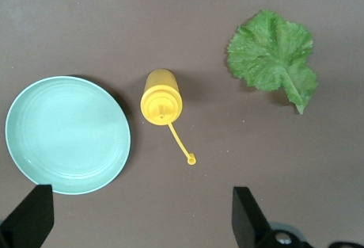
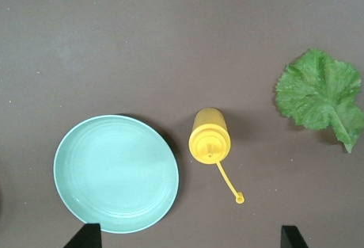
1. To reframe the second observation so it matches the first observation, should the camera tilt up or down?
down
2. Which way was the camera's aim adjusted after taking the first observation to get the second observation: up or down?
up
